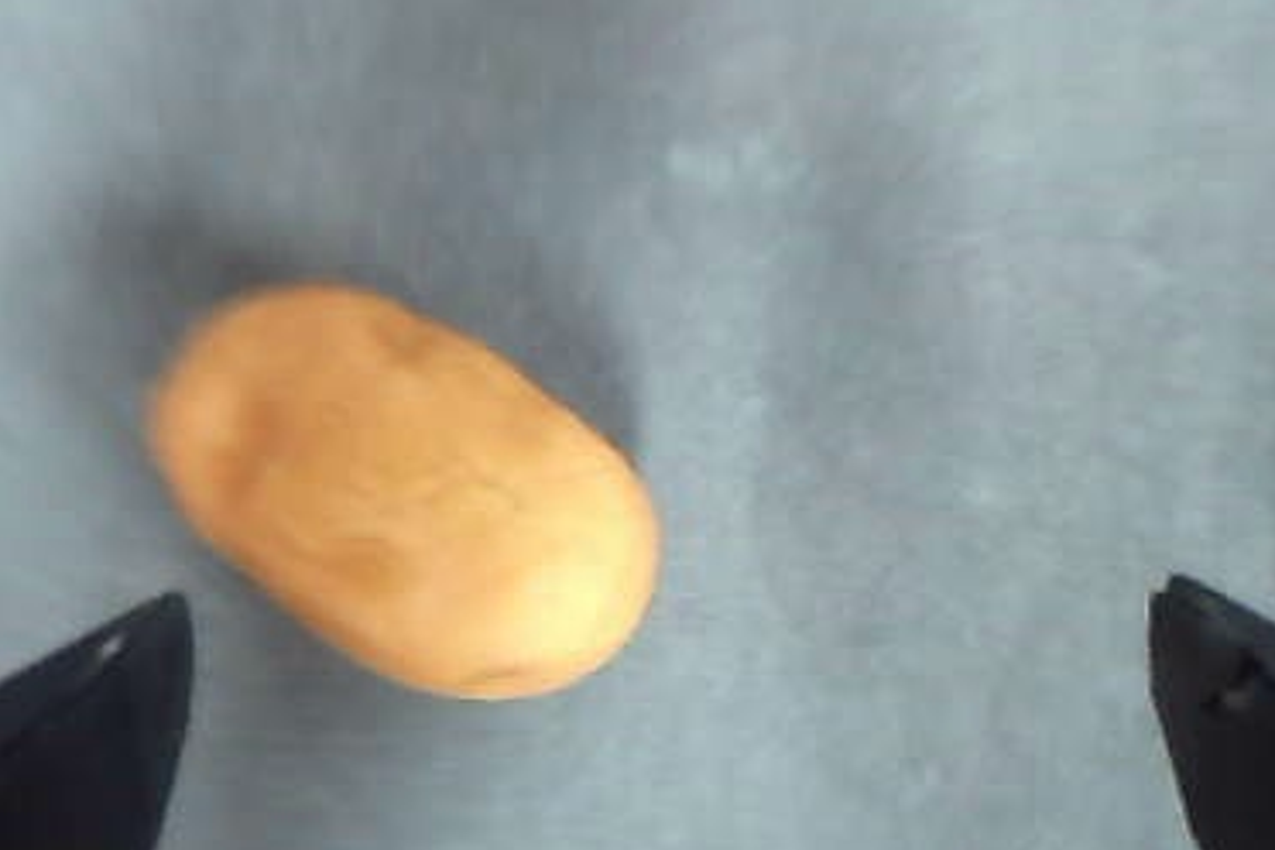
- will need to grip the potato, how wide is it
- 5.8 cm.
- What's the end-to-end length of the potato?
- 9.6 cm.
